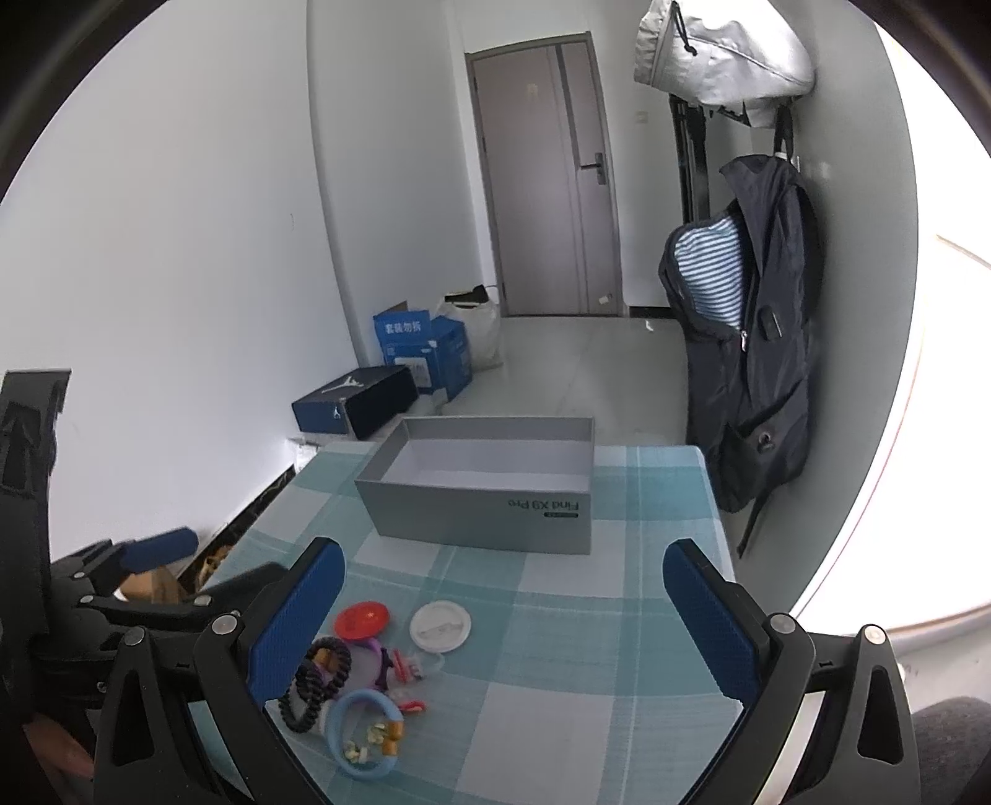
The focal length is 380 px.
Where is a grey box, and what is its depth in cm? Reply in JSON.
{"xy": [507, 509], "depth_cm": 26.2}
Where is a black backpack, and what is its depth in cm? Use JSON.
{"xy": [741, 275], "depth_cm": 37.8}
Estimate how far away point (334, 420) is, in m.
1.04
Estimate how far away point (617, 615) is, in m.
0.22
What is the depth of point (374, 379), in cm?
117.3
